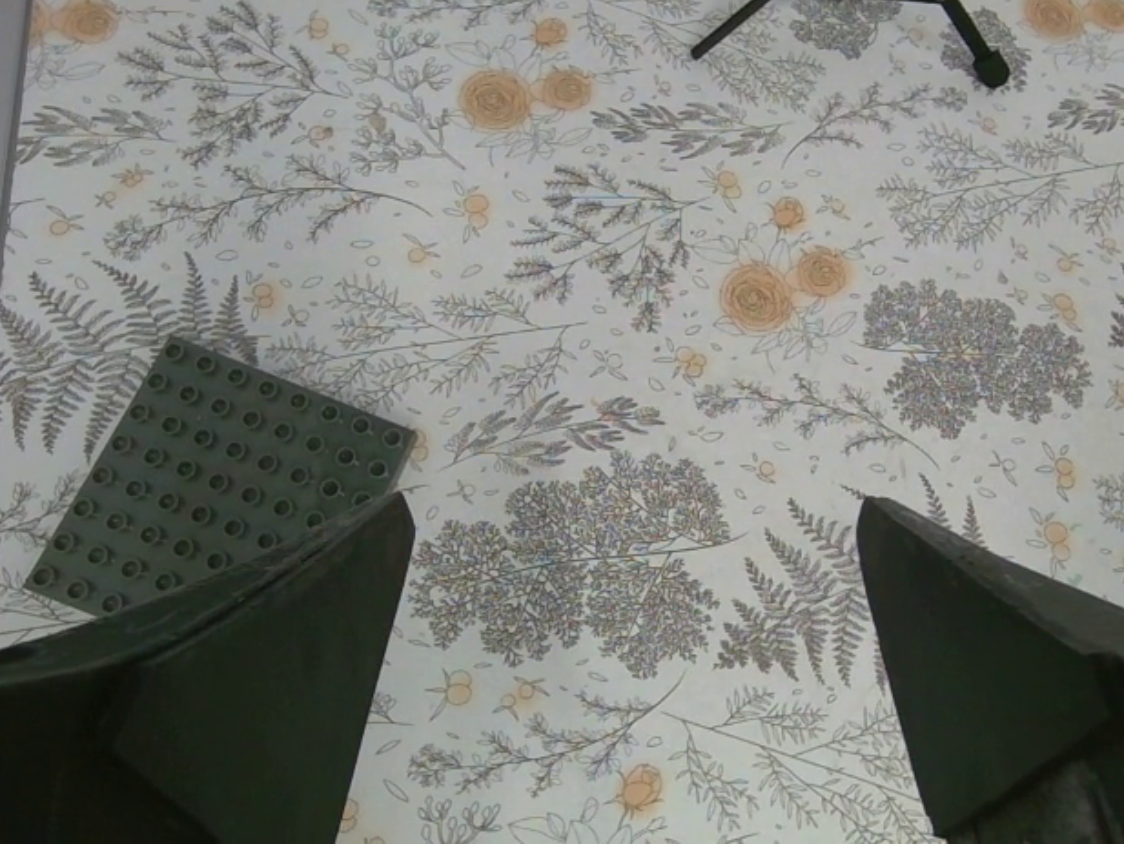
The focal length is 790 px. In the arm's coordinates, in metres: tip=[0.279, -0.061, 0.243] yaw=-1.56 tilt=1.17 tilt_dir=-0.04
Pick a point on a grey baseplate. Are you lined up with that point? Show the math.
Grey baseplate: pixel (214, 482)
Spot straight below the gripper: (575, 596)
Gap right in the picture ≈ -0.166 m
Gap up in the picture ≈ 0.049 m
Picture right, in the arm's axes = (cos(yaw), sin(yaw)) = (cos(-1.56), sin(-1.56)) = (0.011, -1.000)
Picture up, in the arm's axes = (-sin(yaw), cos(yaw)) = (1.000, 0.011)
Move = gap right × picture right + gap up × picture up = -0.166 × (0.011, -1.000) + 0.049 × (1.000, 0.011) = (0.047, 0.167) m
New position = tip + move = (0.279, -0.061) + (0.047, 0.167) = (0.326, 0.106) m
Distance to move = √(0.047² + 0.167²) = 0.173 m
Lined up (within 0.02 m)? 0.173 ≥ 0.02, so no
